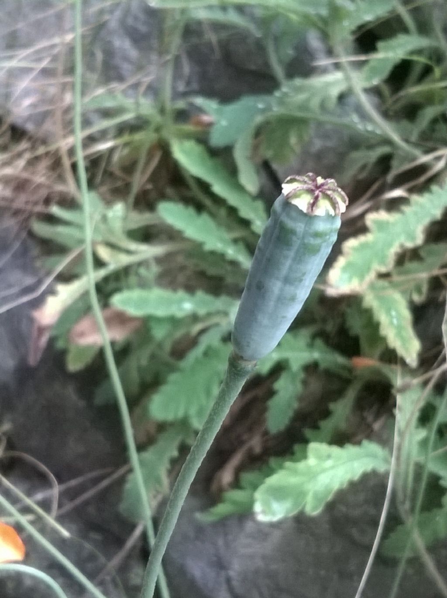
(1) Which is nearer in depth, the serrated leaf near column 316, row 478 or the green seed capsule near column 287, row 261?
Solution: the green seed capsule
(2) The green seed capsule near column 287, row 261 length?
Solution: 0.021 m
(3) Grasp planning: width of the green seed capsule near column 287, row 261?
Solution: 0.007 m
(4) Width across the serrated leaf near column 316, row 478, please.
Solution: 0.012 m
